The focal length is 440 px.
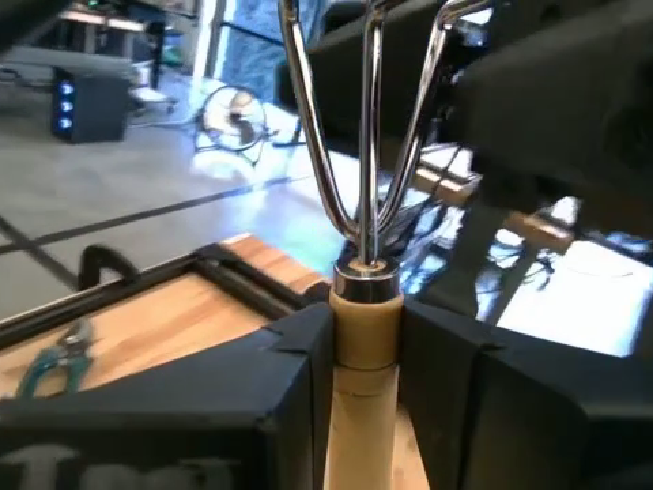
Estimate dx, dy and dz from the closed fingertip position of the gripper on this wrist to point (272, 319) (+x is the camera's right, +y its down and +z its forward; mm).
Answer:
(-88, 90, 544)

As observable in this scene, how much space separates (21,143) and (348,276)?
11.887ft

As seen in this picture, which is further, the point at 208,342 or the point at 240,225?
the point at 240,225

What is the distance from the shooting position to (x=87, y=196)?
102.70 inches

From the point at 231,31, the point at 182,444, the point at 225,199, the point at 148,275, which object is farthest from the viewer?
the point at 231,31

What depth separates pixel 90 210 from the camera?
247.9 cm

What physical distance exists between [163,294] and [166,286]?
20mm

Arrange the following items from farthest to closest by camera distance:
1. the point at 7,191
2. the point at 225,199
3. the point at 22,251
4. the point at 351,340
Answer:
the point at 225,199 > the point at 7,191 > the point at 22,251 > the point at 351,340

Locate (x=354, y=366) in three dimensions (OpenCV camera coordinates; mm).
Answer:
(6, 27, 99)

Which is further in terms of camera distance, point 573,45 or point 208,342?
point 208,342

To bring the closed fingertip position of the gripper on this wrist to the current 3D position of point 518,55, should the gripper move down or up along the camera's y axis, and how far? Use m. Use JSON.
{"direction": "up", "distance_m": 0.064}

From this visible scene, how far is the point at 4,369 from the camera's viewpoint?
444mm

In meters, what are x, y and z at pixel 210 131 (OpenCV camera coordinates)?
(-1.068, -1.041, 4.031)

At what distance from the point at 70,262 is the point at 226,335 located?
1.795 m

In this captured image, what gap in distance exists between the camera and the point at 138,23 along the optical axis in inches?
138.62

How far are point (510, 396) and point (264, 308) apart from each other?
0.619 meters

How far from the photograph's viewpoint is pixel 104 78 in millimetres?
3165

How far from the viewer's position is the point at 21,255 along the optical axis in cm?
197.9

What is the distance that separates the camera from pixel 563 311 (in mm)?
2834

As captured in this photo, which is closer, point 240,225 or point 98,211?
point 98,211

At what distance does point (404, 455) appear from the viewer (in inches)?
20.04

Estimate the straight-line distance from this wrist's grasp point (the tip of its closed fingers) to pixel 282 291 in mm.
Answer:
601

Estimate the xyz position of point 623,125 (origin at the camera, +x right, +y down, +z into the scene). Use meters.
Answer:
(0.070, -0.028, 0.104)

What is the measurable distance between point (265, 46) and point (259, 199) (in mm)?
2441

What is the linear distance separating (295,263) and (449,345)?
750 millimetres

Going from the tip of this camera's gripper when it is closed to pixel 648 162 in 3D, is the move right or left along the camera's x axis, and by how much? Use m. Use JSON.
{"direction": "right", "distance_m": 0.070}

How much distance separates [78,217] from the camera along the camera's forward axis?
7.814 feet
